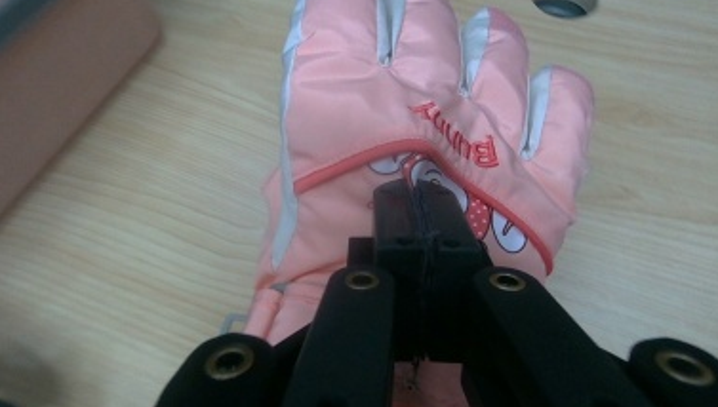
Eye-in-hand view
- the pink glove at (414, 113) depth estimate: 0.119 m.
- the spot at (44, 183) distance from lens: 0.263 m.
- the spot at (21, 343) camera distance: 0.217 m.
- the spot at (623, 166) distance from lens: 0.240 m.
